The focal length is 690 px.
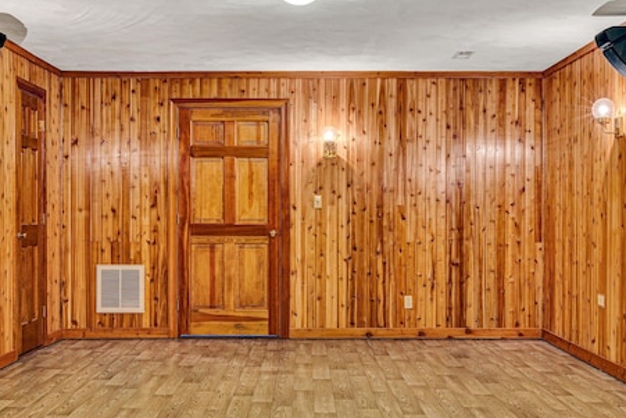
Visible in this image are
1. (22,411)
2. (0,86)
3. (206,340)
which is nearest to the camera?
(22,411)

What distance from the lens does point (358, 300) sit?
6.88 meters

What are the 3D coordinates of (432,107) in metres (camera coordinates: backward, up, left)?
(-6.99, 1.02, -1.20)

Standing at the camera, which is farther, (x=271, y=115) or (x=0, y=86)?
(x=271, y=115)

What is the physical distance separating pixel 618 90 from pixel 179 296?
14.3 feet

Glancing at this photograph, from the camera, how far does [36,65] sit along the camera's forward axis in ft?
20.9

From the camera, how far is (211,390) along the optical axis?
4750 millimetres

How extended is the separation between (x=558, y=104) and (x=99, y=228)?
4.65 meters

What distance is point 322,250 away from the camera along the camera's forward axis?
6907mm

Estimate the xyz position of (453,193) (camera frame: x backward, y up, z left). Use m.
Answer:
(-6.95, 0.15, -1.41)

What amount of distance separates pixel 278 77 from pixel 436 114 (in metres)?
1.64

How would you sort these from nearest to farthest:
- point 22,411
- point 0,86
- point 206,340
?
point 22,411 → point 0,86 → point 206,340

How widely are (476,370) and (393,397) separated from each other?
3.77 ft

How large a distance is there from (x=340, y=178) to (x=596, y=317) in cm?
269

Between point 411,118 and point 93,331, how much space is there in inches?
151

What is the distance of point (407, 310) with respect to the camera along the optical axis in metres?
6.87

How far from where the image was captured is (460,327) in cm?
690

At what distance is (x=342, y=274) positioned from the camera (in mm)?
6895

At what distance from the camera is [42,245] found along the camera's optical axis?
6492 millimetres

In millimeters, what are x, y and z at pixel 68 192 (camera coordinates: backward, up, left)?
(-6878, 167, 2458)

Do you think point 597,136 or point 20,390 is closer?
point 20,390

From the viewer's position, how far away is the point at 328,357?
594 cm
